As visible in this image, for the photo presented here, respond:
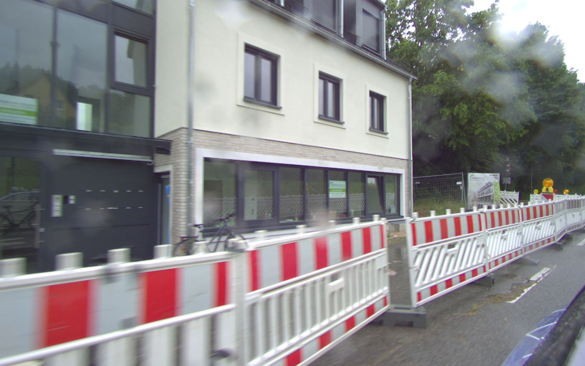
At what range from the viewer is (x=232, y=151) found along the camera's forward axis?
693cm

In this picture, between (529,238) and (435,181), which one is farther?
(435,181)

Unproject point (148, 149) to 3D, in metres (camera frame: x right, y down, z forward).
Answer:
(-3.41, -0.76, 7.33)

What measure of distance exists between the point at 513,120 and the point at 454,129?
9.74 ft

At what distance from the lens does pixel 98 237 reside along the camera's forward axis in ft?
21.8

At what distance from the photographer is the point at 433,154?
70.5 feet

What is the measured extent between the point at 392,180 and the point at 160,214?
8663 mm

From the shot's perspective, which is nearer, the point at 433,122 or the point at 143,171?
the point at 143,171

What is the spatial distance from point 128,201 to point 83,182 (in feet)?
3.12

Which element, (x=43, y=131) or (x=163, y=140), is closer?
(x=43, y=131)

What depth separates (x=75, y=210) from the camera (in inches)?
250

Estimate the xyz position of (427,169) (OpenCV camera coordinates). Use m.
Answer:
(8.35, -0.81, 19.55)

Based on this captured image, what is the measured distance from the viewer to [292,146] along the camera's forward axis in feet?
26.8

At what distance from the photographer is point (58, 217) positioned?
615 cm

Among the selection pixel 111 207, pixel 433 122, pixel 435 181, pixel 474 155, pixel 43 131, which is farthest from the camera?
pixel 435 181

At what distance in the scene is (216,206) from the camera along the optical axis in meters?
9.88

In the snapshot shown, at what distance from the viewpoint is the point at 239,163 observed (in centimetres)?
723

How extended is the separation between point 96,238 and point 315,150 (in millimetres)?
5653

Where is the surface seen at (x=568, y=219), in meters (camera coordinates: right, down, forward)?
(7.52, 0.95, 8.75)

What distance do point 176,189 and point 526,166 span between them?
1164 inches

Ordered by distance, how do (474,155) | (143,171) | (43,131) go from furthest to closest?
1. (474,155)
2. (143,171)
3. (43,131)

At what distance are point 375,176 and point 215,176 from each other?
18.1ft

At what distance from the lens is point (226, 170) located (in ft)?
31.0
